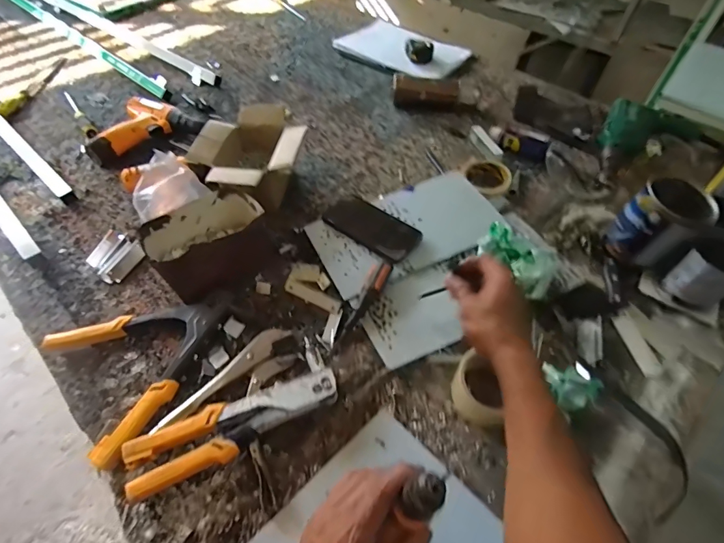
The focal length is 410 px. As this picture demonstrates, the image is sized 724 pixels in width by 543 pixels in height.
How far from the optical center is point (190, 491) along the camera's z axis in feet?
1.466

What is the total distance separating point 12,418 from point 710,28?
9.333 feet

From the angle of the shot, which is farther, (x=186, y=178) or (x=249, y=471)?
(x=186, y=178)

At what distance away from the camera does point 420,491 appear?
0.950 ft

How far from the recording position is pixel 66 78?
3.570ft

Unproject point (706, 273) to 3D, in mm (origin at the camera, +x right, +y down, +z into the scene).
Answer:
(486, 2, 573)

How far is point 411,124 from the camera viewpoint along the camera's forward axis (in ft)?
3.056

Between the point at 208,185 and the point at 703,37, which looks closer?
the point at 208,185

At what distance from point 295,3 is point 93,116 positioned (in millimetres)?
836

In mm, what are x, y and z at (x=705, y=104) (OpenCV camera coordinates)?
(1110, -540, 1313)

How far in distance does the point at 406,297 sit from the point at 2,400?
171.2 cm

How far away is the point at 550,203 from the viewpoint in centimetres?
78.6

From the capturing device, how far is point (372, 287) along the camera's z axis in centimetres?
59.4

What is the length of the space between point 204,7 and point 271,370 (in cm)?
141.3

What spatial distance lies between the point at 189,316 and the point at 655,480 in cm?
61.6

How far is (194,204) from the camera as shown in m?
0.631

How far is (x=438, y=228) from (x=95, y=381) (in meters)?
0.555

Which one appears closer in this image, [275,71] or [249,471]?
[249,471]

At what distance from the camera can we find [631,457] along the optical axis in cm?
49.0

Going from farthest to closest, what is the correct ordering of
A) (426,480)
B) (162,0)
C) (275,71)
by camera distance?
(162,0) > (275,71) > (426,480)

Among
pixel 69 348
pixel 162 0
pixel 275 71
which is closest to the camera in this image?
pixel 69 348

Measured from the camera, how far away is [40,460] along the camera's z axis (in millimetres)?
1346

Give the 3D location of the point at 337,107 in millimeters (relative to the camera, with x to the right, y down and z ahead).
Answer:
(-59, -397, 985)
